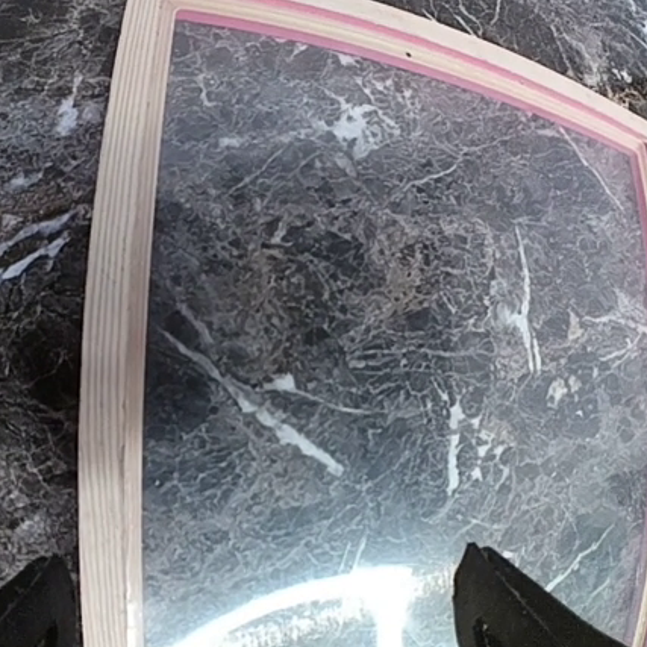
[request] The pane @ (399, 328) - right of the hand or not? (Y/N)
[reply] Y
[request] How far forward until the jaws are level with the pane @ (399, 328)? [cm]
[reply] The approach depth from the fingertips to the pane @ (399, 328) is about 12.1 cm.
